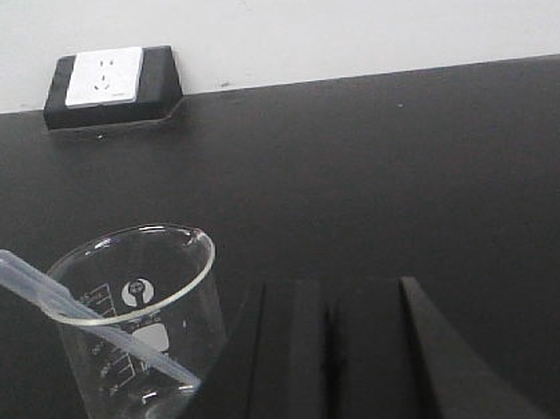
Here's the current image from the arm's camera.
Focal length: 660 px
Prompt: If a scanner read this picture from top to bottom, which of the plastic pipette or the socket would get scanned first?
Response: the socket

Prompt: To shove the socket toward the middle of the image, which side of it do you press on, left or right?
Response: left

Prompt: If the plastic pipette and the socket swapped places, would the plastic pipette look bigger to the camera afterward?
Response: no

Prompt: If pixels are streamed from the bottom row upward, does the socket arrive after the plastic pipette?
Response: yes

Prompt: Would shoving the socket leftward bring it closer to the middle of the picture?
Response: no

